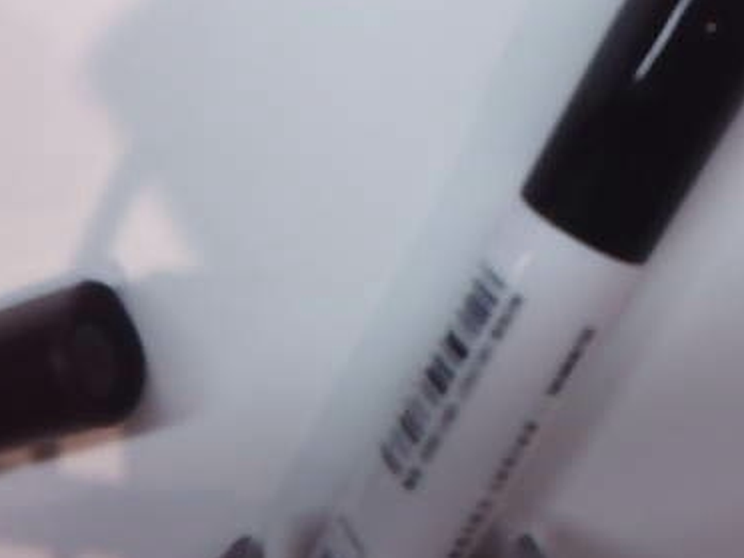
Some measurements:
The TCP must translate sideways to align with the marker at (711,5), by 30 mm to the right.
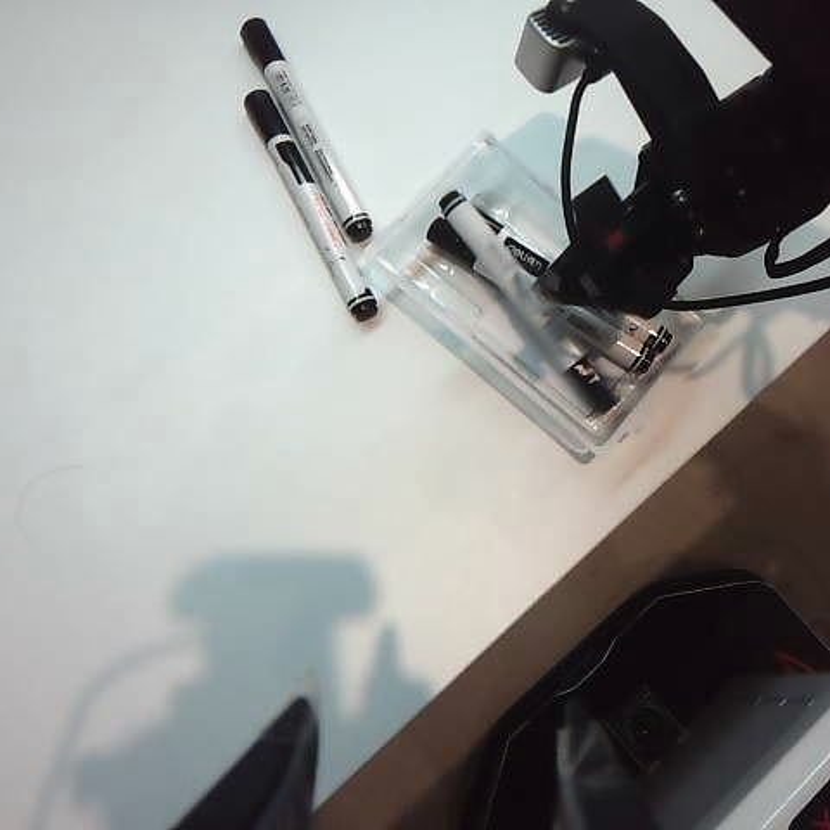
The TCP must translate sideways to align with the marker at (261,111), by 135 mm to the left.
